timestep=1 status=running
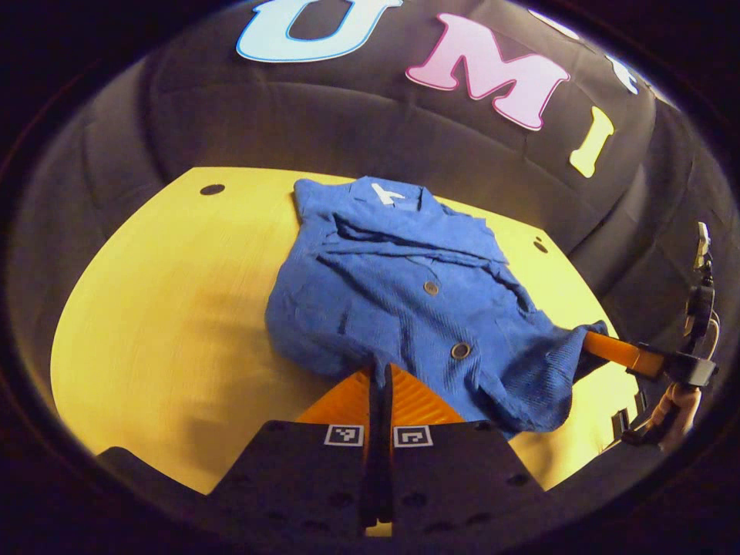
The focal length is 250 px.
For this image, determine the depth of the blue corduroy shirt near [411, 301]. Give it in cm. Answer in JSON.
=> {"estimate_cm": 27.1}
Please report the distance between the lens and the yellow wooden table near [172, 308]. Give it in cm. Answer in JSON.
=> {"estimate_cm": 21.2}
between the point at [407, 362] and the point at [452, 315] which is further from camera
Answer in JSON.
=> {"estimate": "point at [452, 315]"}
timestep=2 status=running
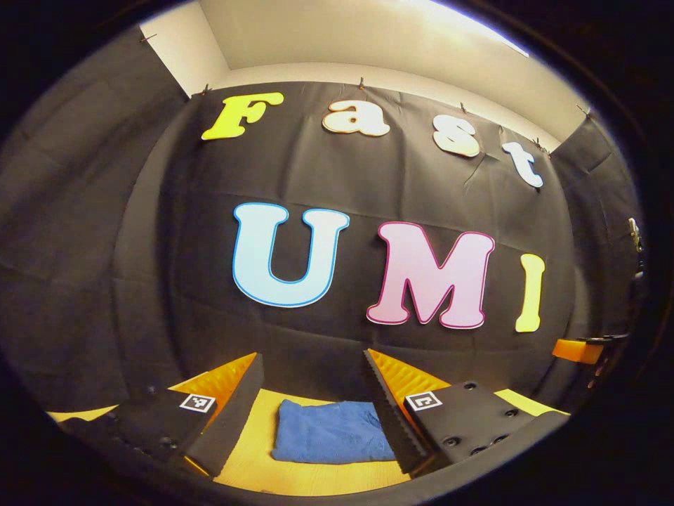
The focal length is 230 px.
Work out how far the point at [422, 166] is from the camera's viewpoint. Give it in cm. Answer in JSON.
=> {"estimate_cm": 59.9}
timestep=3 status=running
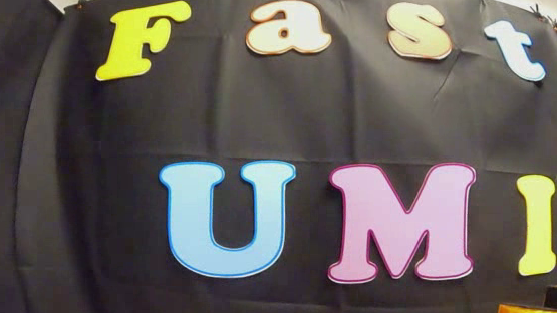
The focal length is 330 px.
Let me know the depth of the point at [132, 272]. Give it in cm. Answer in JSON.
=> {"estimate_cm": 76.1}
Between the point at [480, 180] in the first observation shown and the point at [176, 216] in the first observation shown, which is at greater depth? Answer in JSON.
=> {"estimate": "point at [480, 180] in the first observation shown"}
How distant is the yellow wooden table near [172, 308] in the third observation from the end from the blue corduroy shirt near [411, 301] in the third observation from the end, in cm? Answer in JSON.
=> {"estimate_cm": 27.8}
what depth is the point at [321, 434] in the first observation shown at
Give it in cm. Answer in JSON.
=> {"estimate_cm": 7.0}
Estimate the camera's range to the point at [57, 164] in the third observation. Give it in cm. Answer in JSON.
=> {"estimate_cm": 79.7}
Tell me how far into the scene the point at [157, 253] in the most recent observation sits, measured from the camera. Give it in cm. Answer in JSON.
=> {"estimate_cm": 76.2}
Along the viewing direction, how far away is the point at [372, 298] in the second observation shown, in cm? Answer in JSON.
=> {"estimate_cm": 55.4}
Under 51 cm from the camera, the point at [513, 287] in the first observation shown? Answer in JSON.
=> {"estimate": true}
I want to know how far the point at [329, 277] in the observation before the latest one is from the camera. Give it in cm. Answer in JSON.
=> {"estimate_cm": 56.6}
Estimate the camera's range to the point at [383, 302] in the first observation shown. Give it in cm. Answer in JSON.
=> {"estimate_cm": 27.0}
